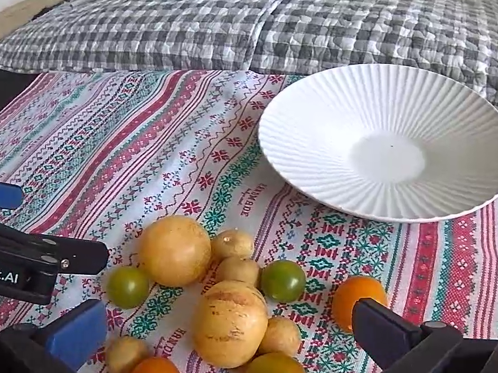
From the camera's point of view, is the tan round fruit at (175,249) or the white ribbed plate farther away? the white ribbed plate
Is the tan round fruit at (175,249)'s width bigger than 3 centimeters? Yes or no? yes
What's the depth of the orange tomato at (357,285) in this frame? 21.4 centimeters
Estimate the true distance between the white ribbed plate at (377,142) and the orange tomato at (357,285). 16.3 centimeters
